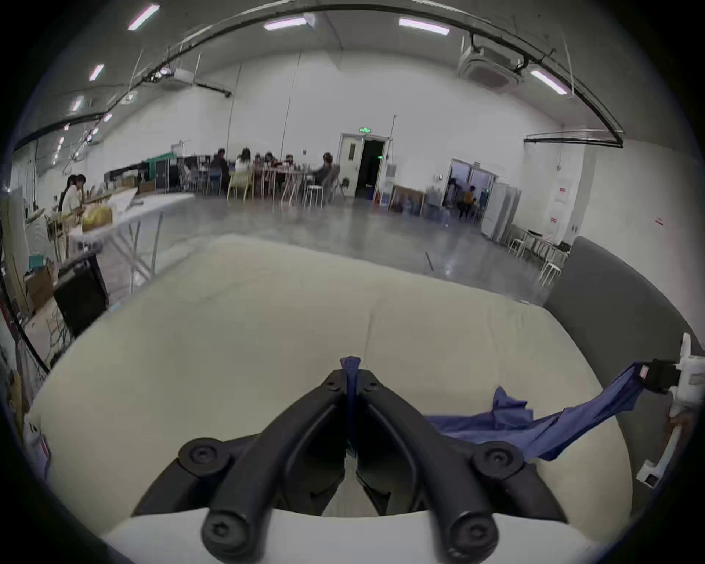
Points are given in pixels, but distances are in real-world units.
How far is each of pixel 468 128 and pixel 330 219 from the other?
566.1 centimetres

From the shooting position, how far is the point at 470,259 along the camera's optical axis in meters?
3.57

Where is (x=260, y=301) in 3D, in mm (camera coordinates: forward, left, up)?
(600, 284, -56)

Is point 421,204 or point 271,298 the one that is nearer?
point 271,298

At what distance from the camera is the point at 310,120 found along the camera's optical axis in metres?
5.44

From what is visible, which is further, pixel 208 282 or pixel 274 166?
pixel 274 166

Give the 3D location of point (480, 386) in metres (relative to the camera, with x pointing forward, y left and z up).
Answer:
(0.439, -0.335, -0.271)

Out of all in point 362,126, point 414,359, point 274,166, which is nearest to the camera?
point 414,359

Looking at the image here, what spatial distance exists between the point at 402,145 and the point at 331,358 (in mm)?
6995

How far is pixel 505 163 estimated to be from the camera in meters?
5.09

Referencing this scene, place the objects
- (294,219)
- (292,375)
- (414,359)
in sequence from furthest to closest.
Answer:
1. (294,219)
2. (414,359)
3. (292,375)

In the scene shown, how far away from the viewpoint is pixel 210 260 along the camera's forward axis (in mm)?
751

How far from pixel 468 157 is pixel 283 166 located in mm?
5679

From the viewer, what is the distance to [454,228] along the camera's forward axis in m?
5.74

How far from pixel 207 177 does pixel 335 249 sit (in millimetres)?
4815

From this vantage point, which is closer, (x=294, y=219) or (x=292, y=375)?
(x=292, y=375)

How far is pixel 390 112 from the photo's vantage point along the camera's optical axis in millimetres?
5049

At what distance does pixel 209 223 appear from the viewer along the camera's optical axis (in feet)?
9.39

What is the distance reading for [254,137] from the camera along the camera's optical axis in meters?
5.78

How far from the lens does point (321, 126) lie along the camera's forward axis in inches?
216.93

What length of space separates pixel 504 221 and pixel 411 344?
6.69 m

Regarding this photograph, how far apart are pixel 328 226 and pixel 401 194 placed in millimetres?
3447

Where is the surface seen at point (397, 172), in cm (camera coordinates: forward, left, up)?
(600.4, -144.0, 357.0)
